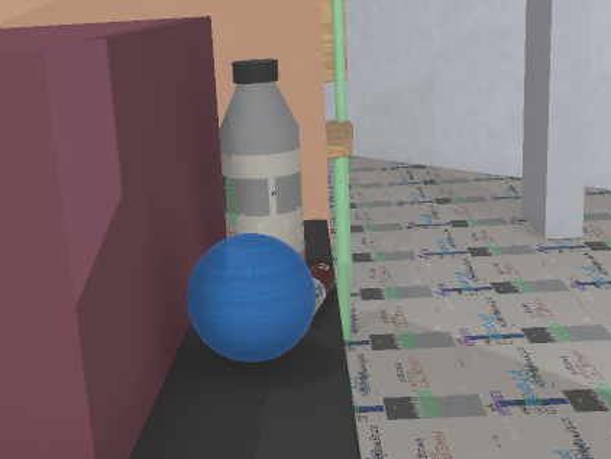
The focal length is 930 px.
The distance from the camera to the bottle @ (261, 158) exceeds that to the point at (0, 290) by 28.0 centimetres.
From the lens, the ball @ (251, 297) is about 44.5 centimetres away.
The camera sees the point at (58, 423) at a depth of 32.9 centimetres.
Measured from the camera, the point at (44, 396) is 32.7 centimetres away.
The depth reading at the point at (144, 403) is 41.5 centimetres.
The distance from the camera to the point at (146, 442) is 39.7 centimetres.
